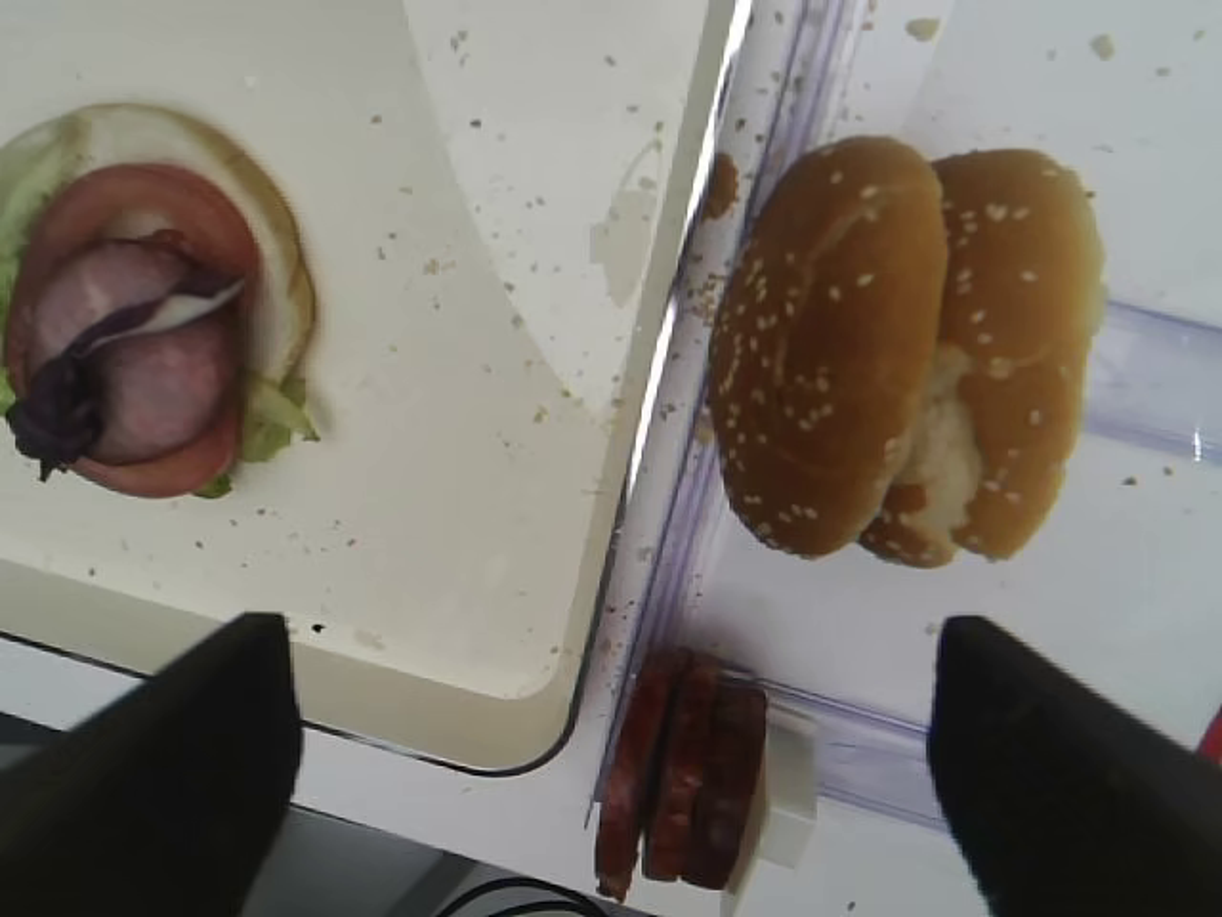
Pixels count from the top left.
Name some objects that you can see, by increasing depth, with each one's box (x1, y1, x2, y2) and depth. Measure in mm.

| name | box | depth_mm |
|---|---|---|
| sesame seed bun | [708, 138, 947, 558] | 164 |
| sesame seed bun | [861, 151, 1106, 567] | 165 |
| brown sausage slice | [596, 650, 691, 902] | 233 |
| brown sausage slice | [643, 657, 720, 883] | 234 |
| brown sausage slice | [684, 682, 768, 890] | 240 |
| brown sausage slice | [4, 164, 262, 497] | 242 |
| white tray | [0, 0, 727, 772] | 251 |

